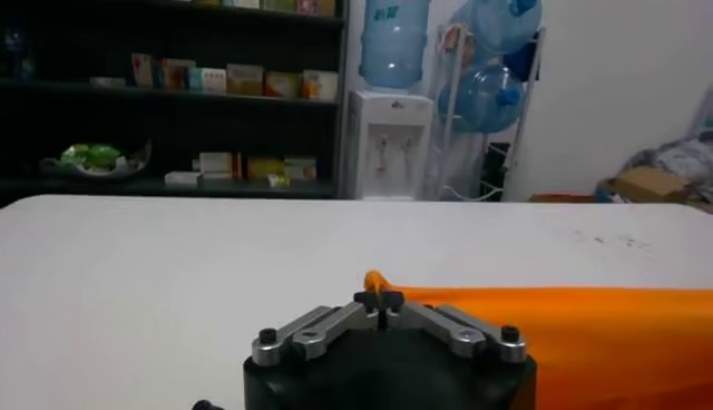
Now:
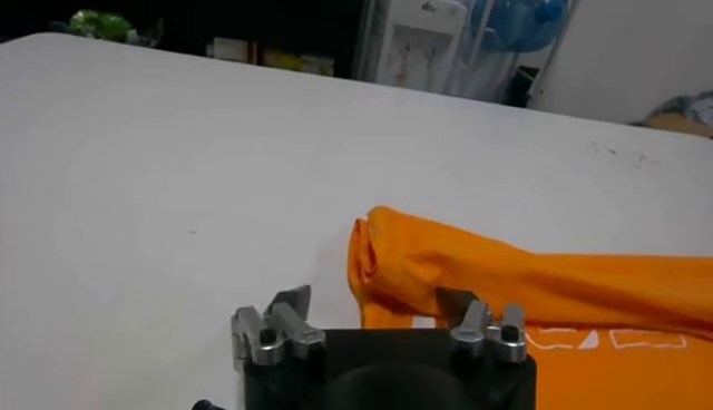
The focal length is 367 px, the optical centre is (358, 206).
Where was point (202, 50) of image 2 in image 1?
[188, 165]
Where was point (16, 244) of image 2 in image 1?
out of view
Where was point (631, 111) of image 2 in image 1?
[602, 170]
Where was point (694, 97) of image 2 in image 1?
[657, 149]
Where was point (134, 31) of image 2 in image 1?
[122, 158]
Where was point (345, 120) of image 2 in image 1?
[330, 251]
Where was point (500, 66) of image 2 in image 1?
[473, 144]
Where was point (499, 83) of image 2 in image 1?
[475, 158]
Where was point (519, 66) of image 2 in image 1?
[490, 143]
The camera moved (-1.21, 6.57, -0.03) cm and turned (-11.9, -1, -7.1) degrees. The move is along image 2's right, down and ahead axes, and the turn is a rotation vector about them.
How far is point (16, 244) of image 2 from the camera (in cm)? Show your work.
Same point in image 1: out of view, so can't triangulate
Depth ~ 22.1 cm
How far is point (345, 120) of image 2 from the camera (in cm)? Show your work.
Same point in image 1: (330, 251)
Lens distortion: small
Corrected for the turn = (330, 251) rotated by (11.9, 1, 7.1) degrees = (336, 171)
Disparity in y = 171 - 120 = 51 px
Pixels from centre = 171 - 206 = -35 px
Depth = (focal length * move down - pixels from centre * move ahead) / disparity = (367 * 6.57 - (-35) * (-0.03)) / 51 = (2411.19 - 1.05) / 51 = 2410.14 / 51 = 47.3 cm
